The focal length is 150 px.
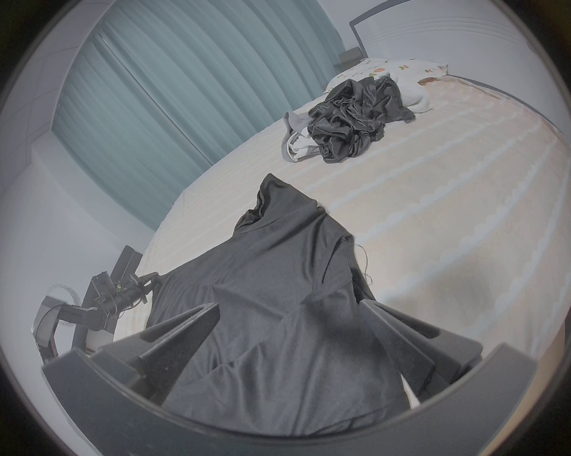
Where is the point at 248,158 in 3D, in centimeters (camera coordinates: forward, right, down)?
(70.2, -18.1, -34.2)

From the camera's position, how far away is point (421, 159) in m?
0.196

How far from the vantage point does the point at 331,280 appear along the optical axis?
169 mm

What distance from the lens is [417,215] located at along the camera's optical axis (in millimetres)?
159

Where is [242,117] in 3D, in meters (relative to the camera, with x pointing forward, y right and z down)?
(1.223, -0.404, -1.044)

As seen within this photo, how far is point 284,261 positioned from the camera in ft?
0.727

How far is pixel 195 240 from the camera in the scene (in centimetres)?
44.7

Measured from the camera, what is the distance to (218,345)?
18.5cm

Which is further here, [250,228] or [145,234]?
[145,234]

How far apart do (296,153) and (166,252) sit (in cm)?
64.2

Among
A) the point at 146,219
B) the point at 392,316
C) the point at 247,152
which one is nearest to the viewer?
the point at 392,316

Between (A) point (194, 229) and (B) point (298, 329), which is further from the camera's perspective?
(A) point (194, 229)

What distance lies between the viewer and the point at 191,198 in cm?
91.1

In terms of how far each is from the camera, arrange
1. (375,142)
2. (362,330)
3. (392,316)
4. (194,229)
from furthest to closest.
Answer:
(194,229)
(375,142)
(362,330)
(392,316)

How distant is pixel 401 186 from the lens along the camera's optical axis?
193 millimetres

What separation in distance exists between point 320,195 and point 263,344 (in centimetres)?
24.9

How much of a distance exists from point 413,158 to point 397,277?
0.706 feet

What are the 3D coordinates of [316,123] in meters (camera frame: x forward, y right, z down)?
(0.267, 0.061, -0.208)

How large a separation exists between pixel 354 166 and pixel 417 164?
0.116 metres

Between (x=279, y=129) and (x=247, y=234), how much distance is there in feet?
2.437

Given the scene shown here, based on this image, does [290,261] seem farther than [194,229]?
No

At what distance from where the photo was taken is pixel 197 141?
1317 mm

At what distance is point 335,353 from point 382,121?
0.452 metres
